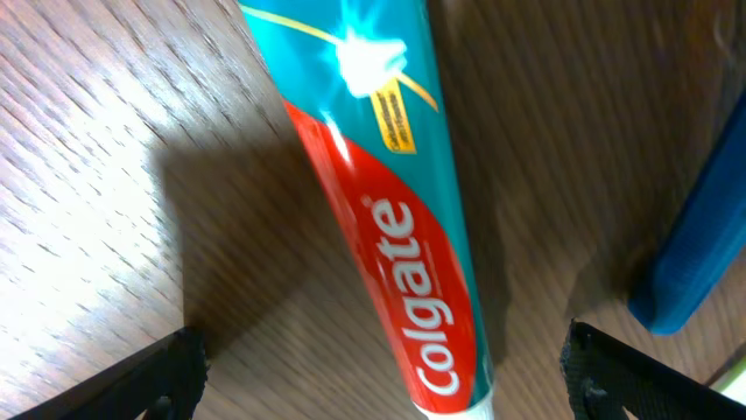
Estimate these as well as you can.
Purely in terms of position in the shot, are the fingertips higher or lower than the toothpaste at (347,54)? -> Lower.
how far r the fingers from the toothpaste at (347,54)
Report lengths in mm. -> About 69mm.
